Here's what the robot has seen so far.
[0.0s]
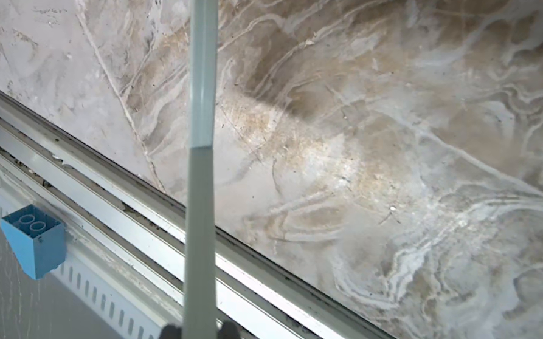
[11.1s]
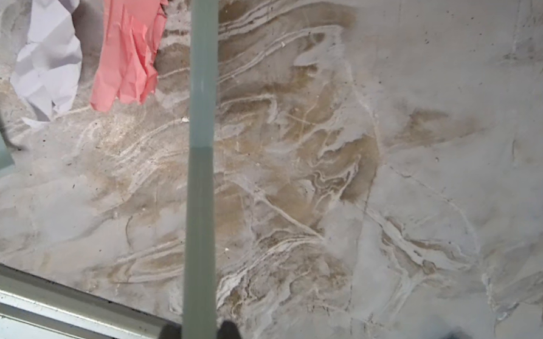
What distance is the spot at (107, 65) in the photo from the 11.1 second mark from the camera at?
19.3 cm

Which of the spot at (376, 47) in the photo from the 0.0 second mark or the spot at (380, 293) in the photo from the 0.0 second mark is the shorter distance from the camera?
The spot at (376, 47) in the photo from the 0.0 second mark

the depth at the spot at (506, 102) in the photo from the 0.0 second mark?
19.6 cm

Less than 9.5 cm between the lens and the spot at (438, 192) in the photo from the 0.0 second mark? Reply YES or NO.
NO

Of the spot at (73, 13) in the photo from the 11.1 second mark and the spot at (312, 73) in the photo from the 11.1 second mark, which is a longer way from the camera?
The spot at (312, 73) in the photo from the 11.1 second mark

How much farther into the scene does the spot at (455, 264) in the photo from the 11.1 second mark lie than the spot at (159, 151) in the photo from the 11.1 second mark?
11.2 cm

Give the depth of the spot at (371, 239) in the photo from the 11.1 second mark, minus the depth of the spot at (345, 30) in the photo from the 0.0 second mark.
9.4 cm

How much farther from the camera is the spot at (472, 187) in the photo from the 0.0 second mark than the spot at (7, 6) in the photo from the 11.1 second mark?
4.4 cm

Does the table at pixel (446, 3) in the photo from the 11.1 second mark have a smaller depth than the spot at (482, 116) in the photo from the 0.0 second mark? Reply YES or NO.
NO

